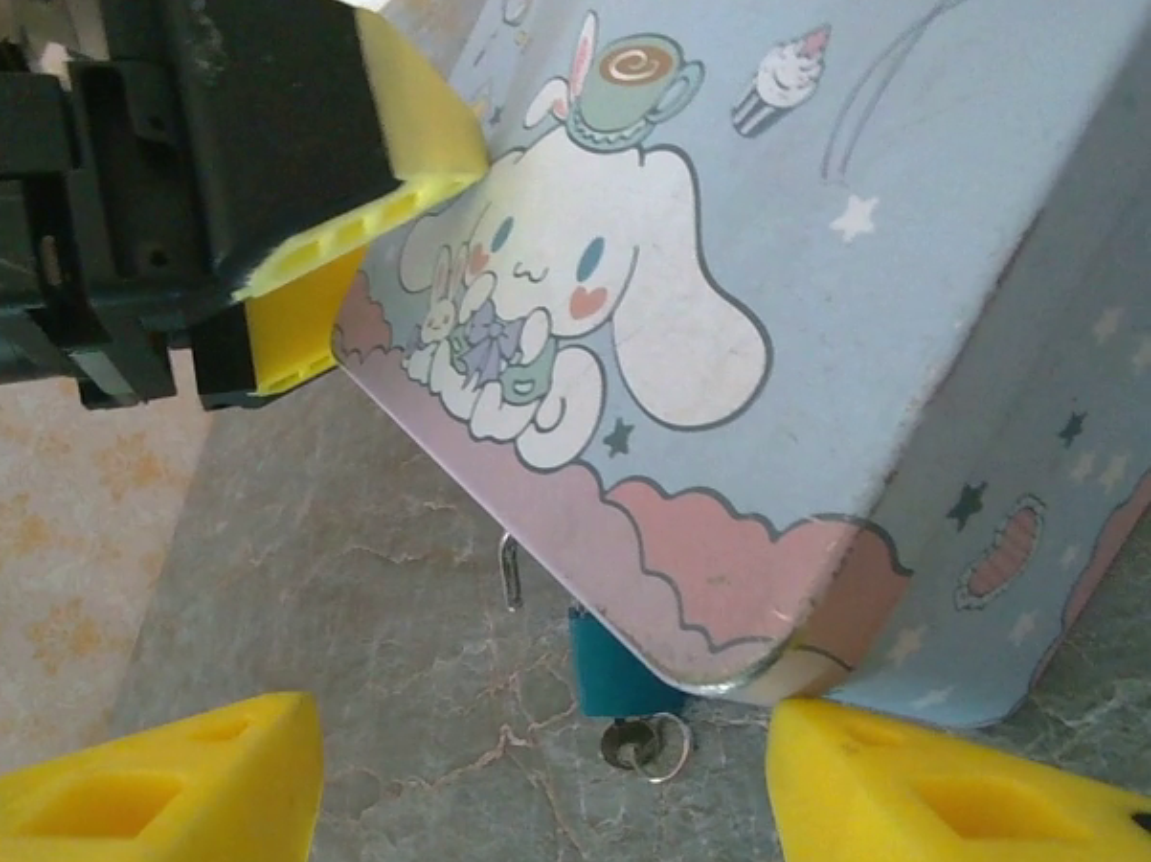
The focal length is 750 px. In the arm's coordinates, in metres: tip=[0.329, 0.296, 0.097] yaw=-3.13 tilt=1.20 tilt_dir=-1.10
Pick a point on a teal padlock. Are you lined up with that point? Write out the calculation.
Teal padlock: pixel (600, 667)
Going straight down, the gripper lands at: (578, 734)
Error right in the image: about -0.045 m (measured in the arm's xy plane; from this camera angle, the point appears right of the landing spot)
Error up in the image: about 0.026 m
Image right, in the arm's axes = (cos(yaw), sin(yaw)) = (cos(-3.13), sin(-3.13)) = (-1.000, -0.012)
Image up, in the arm's axes = (-sin(yaw), cos(yaw)) = (0.012, -1.000)
Move = error right * image right + error up * image up = -0.045 * (-1.000, -0.012) + 0.026 * (0.012, -1.000) = (0.045, -0.025) m
Goal = tip + move = (0.329, 0.296) + (0.045, -0.025) = (0.374, 0.271) m
Length of the move = sqrt(0.045^2 + (-0.025)^2) = 0.051 m
Lined up (within 0.02 m)? 0.051 >= 0.02, so no
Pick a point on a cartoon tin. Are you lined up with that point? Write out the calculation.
Cartoon tin: pixel (883, 225)
Going straight down, the gripper lands at: (578, 734)
Error right in the image: about 0.054 m
Error up in the image: about 0.047 m
Image right, in the arm's axes = (cos(yaw), sin(yaw)) = (cos(-3.13), sin(-3.13)) = (-1.000, -0.012)
Image up, in the arm's axes = (-sin(yaw), cos(yaw)) = (0.012, -1.000)
Move = error right * image right + error up * image up = 0.054 * (-1.000, -0.012) + 0.047 * (0.012, -1.000) = (-0.053, -0.048) m
Goal = tip + move = (0.329, 0.296) + (-0.053, -0.048) = (0.276, 0.248) m
Length of the move = sqrt((-0.053)^2 + (-0.048)^2) = 0.072 m
Lined up (within 0.02 m)? 0.072 >= 0.02, so no
